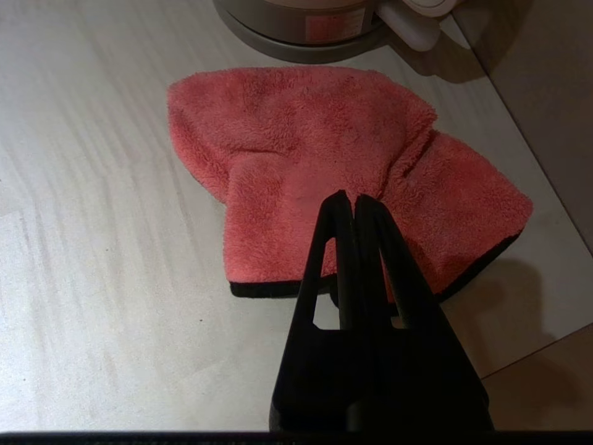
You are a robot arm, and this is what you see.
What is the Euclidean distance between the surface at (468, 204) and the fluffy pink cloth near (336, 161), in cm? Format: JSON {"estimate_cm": 7.6}
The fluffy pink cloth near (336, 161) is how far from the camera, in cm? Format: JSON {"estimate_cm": 19.4}
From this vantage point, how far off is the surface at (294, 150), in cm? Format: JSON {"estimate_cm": 22.0}
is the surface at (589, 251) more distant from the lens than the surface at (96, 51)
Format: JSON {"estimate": false}
